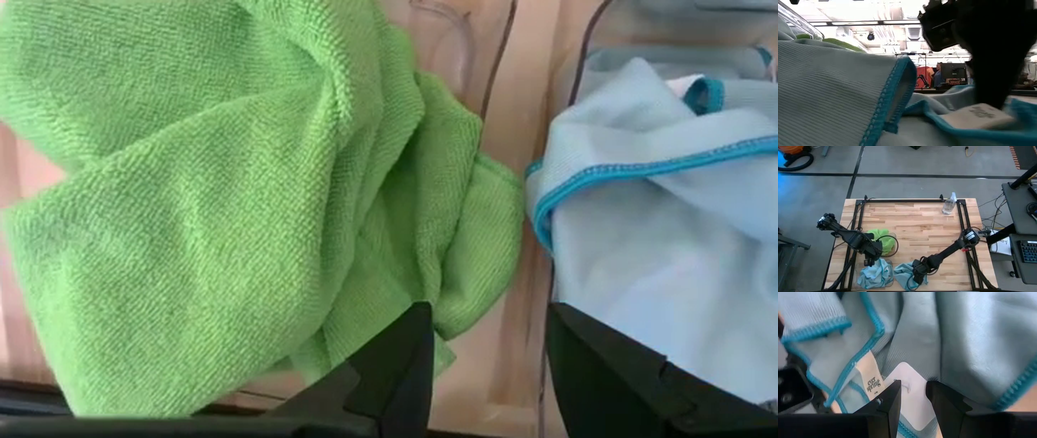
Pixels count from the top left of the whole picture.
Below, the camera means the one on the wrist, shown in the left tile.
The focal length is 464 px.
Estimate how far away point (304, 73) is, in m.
0.175
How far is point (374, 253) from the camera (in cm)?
20.9
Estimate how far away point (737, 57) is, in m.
0.271
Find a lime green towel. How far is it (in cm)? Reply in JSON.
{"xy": [233, 181], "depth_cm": 15.1}
